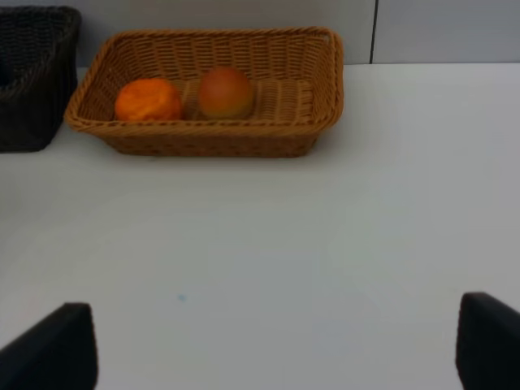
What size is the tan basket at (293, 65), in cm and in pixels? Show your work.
Real size ≈ 29.0 cm
Edges: (75, 92), (342, 92)
Size in pixels = 342 - 75 = 267 px
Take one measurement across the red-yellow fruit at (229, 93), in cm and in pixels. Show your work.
Real size ≈ 6.3 cm
Edges: (198, 93), (253, 93)
Size in pixels = 253 - 198 = 55 px
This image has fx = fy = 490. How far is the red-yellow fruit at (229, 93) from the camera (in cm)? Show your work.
Depth = focal length * real size / size in pixels = 490 * 6.3 / 55 = 56.1 cm
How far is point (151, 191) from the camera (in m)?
0.54
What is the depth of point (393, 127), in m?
0.57
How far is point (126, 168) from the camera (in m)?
0.56
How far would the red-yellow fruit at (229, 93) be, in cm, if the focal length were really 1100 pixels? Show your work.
Depth = focal length * real size / size in pixels = 1100 * 6.3 / 55 = 126.0 cm
